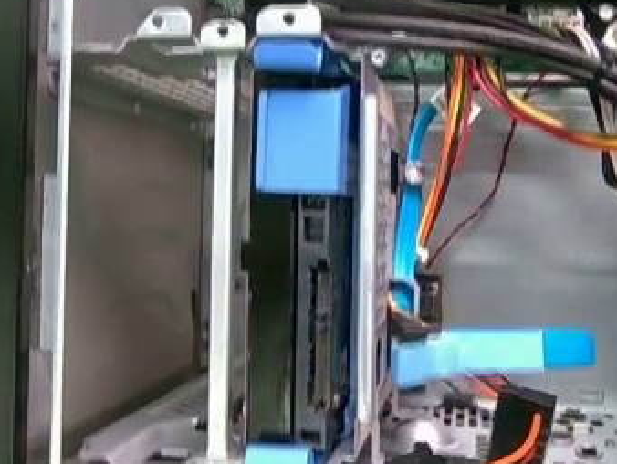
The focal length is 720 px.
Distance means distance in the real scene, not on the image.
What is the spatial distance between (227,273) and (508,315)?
0.175 metres

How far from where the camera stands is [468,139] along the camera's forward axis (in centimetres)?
33.2

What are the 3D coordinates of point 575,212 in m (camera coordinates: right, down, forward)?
(0.123, -0.009, 0.320)

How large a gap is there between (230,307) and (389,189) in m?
0.069

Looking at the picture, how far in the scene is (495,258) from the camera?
32.8 centimetres

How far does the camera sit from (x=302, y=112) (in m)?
0.188

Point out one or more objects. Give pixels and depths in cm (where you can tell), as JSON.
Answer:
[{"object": "disk", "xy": [303, 304], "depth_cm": 19.4}, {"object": "blue data cable", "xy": [493, 349]}, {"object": "power plug", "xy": [519, 424], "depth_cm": 18.8}]

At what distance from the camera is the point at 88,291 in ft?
0.819

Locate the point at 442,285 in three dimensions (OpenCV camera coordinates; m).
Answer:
(0.063, 0.025, 0.334)

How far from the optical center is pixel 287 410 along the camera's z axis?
0.194 m

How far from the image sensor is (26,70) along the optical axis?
189 mm

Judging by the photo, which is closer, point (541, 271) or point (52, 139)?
point (52, 139)

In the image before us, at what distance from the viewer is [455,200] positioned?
333mm

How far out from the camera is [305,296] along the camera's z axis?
0.194 metres

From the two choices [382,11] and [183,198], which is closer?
[382,11]

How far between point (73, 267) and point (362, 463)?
0.362 ft

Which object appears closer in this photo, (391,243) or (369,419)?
(369,419)

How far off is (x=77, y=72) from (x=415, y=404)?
187 mm
